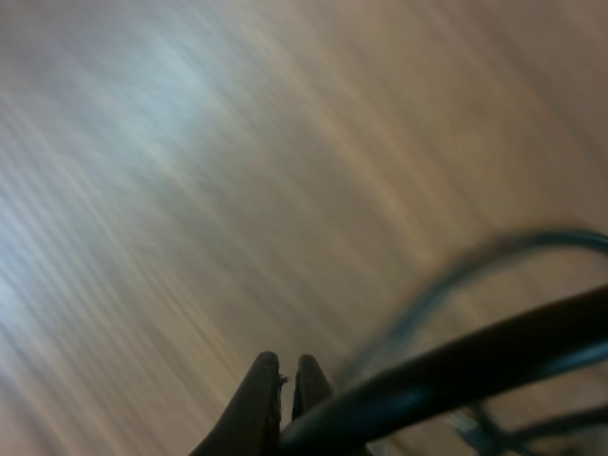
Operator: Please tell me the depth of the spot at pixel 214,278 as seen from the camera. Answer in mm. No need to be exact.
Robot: approximately 239 millimeters
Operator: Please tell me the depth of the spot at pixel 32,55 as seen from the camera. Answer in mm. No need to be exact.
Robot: approximately 221 millimeters
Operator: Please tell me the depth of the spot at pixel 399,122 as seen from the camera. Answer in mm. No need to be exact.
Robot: approximately 258 millimeters
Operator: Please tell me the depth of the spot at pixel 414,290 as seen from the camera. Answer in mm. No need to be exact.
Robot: approximately 260 millimeters
